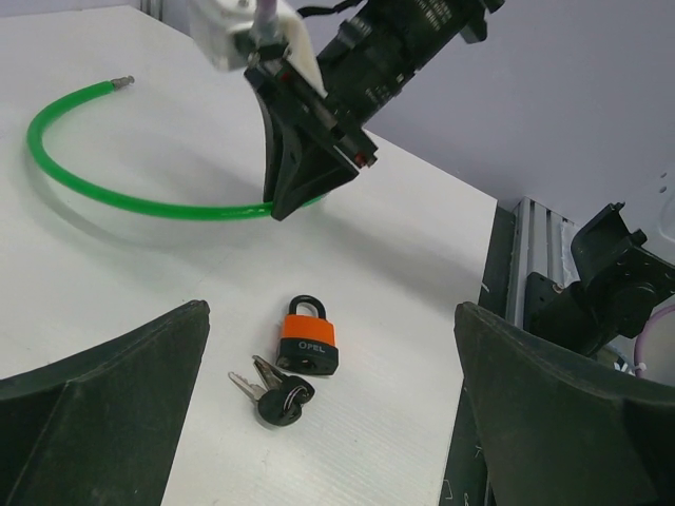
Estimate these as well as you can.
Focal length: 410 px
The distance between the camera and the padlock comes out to 30.0 centimeters.
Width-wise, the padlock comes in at 4.1 centimeters.
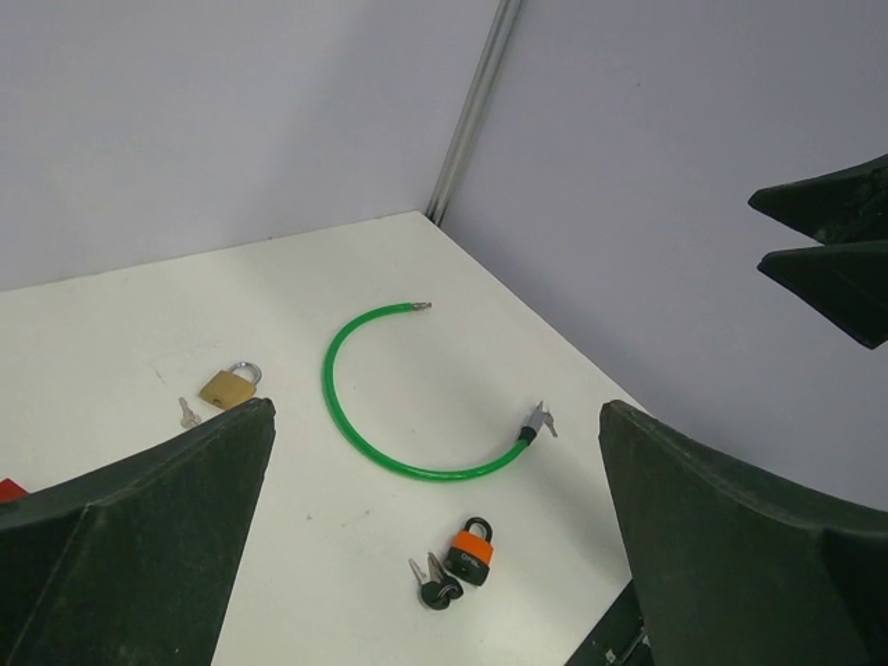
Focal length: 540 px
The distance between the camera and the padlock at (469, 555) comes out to 54.7 centimeters.
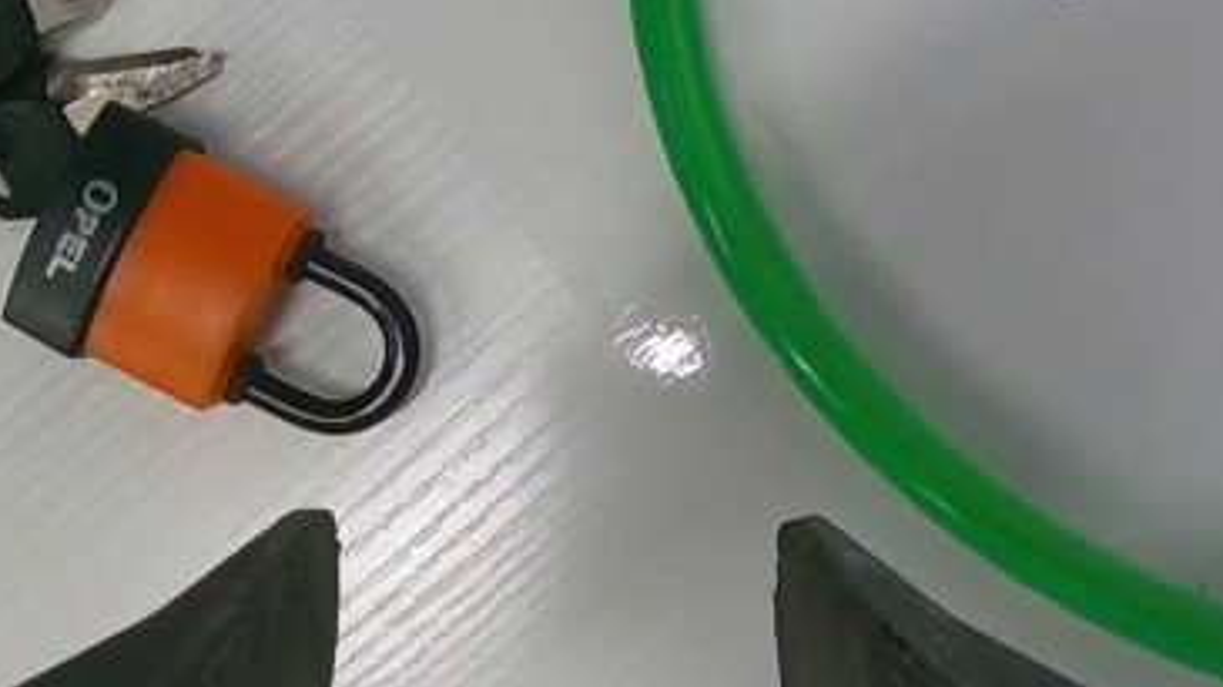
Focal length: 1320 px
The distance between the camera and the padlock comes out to 23.3 centimeters.
